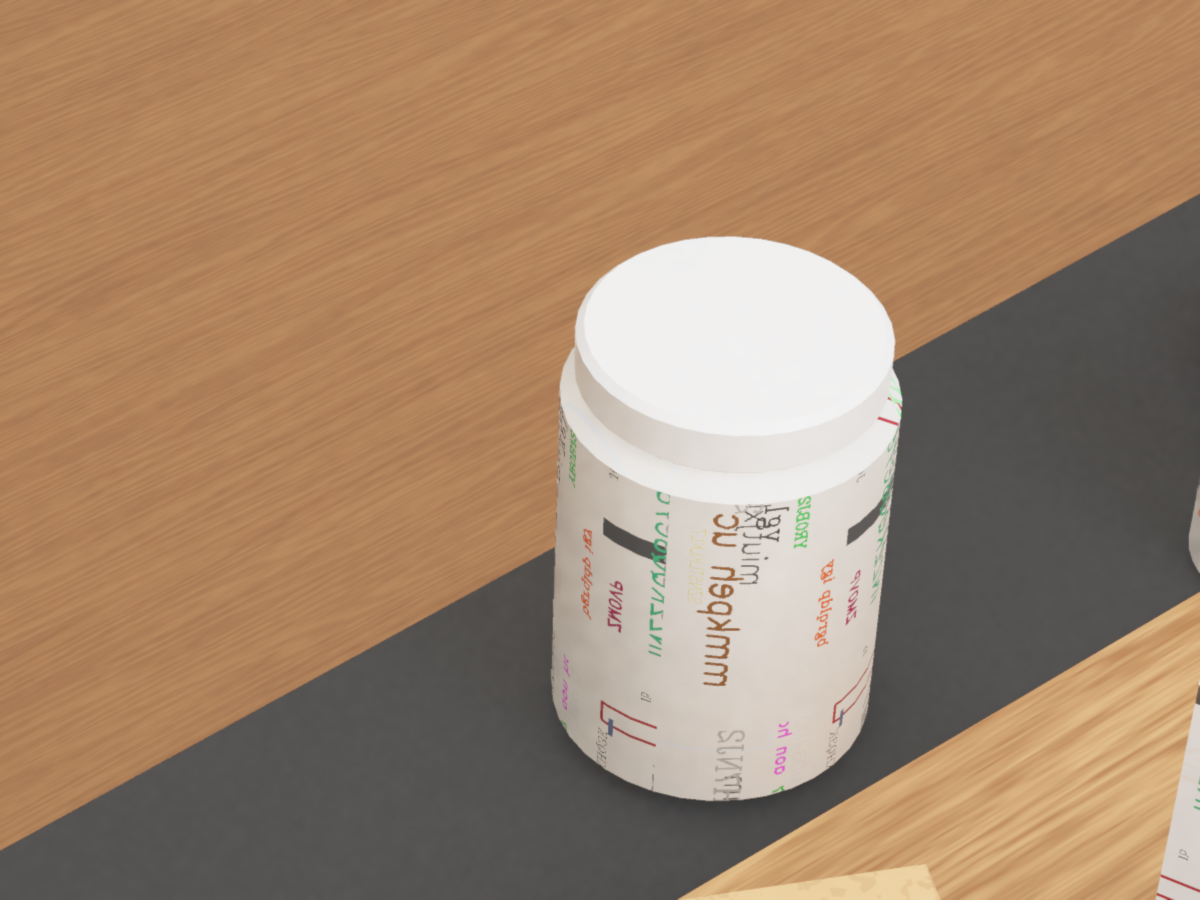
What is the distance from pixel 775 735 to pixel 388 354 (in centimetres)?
114.9

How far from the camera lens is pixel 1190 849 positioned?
72.0 cm

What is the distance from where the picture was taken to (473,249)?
204.3 cm

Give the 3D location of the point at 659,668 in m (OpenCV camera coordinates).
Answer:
(0.014, 0.053, 0.817)

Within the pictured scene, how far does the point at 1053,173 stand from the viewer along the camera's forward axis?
2.122 m

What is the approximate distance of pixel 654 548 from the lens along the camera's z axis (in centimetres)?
79.4

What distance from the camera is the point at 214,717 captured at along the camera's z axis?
1728 millimetres

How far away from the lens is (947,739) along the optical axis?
0.870 m

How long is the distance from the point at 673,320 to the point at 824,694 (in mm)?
104

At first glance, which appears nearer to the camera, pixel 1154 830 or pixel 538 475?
pixel 1154 830

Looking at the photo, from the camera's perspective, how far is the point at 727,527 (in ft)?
2.572

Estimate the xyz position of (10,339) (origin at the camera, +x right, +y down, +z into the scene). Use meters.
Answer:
(-0.344, -0.065, 1.962)

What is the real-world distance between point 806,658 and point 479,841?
9.5 centimetres

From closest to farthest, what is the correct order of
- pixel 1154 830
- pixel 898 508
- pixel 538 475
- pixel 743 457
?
pixel 743 457
pixel 1154 830
pixel 898 508
pixel 538 475

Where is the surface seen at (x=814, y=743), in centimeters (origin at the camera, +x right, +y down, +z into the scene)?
(5.4, 7.4, 84.1)

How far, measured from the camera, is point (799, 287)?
81.1cm

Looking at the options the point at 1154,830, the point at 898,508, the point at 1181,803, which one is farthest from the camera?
the point at 898,508

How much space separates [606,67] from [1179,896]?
1.515 meters

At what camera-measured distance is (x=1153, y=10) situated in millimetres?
2272

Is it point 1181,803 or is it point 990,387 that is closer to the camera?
point 1181,803

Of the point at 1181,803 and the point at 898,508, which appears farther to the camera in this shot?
the point at 898,508

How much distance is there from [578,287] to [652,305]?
1215 millimetres

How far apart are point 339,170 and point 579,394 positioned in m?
1.319
